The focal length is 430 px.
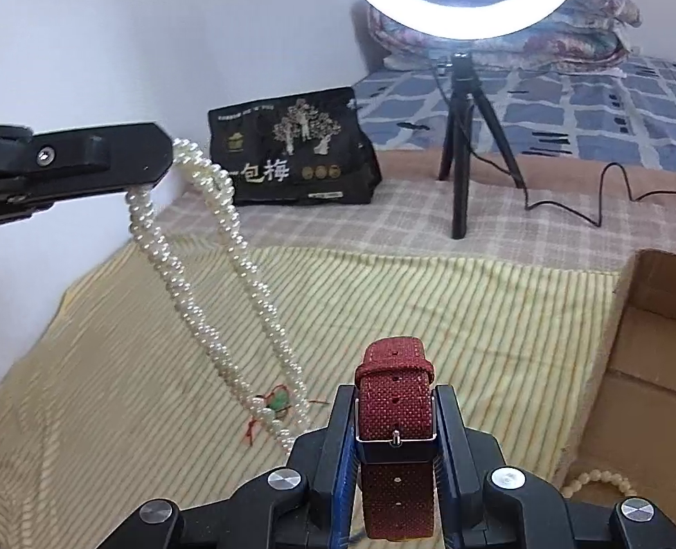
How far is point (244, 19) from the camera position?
0.75m

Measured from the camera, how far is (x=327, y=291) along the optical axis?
0.43 meters

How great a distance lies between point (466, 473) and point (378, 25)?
48.65 inches

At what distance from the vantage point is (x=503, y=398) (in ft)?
0.94

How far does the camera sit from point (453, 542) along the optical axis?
64 millimetres

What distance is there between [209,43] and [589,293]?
0.74 meters

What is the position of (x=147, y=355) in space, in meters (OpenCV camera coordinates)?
(-0.203, 0.083, 0.416)

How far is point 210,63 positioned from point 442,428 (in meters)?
0.79

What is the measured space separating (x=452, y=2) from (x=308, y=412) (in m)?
0.40

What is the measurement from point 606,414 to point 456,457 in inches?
9.36

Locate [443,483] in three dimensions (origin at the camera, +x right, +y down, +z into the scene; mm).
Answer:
(21, 43, 79)

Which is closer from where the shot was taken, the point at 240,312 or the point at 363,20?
the point at 240,312

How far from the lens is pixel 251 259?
49.8 centimetres

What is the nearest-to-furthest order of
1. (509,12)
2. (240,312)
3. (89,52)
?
(509,12)
(240,312)
(89,52)

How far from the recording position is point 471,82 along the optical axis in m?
0.41

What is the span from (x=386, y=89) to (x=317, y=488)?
1.09m

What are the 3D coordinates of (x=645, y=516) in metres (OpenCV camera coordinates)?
(0.053, 0.044, 0.052)

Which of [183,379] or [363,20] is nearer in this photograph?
[183,379]

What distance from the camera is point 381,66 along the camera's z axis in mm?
1261

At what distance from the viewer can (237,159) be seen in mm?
587

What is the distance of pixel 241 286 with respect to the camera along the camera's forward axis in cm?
46.7

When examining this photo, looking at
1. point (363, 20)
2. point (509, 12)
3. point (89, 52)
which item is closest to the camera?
point (509, 12)

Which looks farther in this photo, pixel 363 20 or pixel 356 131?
pixel 363 20
